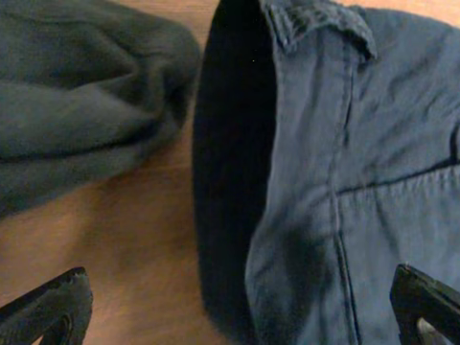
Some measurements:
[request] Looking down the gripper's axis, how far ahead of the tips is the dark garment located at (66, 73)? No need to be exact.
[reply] Something like 6cm.
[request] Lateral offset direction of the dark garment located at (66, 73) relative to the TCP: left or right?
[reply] For the dark garment located at (66, 73), it's left.
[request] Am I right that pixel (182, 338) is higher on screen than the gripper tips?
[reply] No.
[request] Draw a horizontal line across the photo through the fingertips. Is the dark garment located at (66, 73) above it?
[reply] Yes.
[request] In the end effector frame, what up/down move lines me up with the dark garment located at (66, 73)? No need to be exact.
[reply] Roughly 5cm up.
